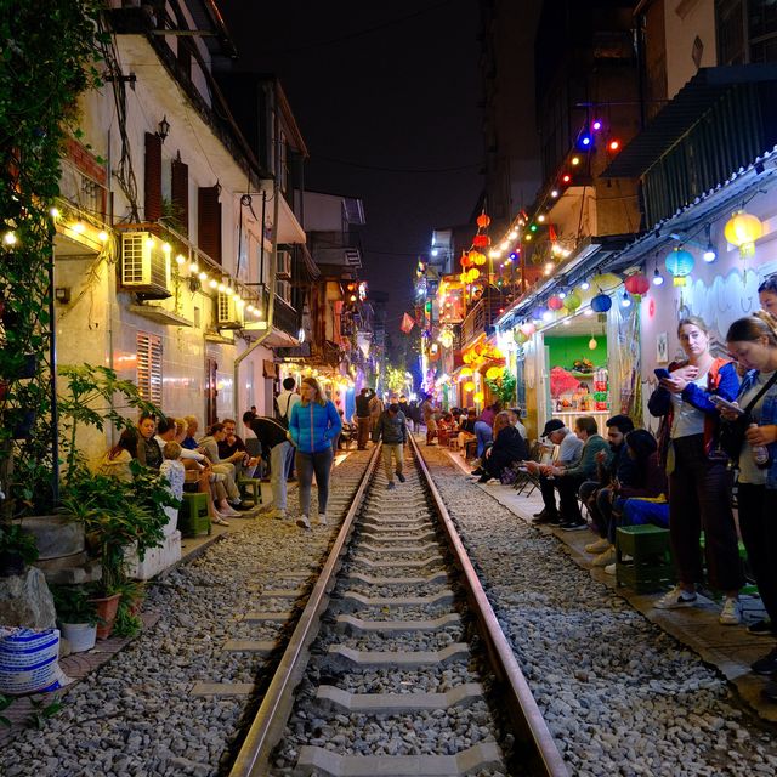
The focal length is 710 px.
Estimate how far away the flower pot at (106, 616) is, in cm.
544.1
